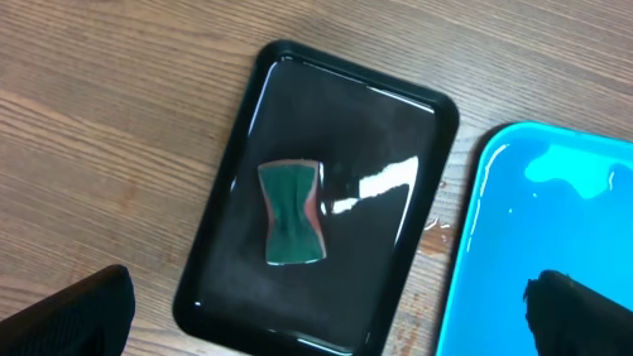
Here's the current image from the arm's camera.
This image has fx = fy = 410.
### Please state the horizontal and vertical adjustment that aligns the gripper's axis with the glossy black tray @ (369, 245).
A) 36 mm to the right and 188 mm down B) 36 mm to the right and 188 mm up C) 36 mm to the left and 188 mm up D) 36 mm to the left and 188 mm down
A) 36 mm to the right and 188 mm down

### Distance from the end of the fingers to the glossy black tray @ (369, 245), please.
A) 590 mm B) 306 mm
B) 306 mm

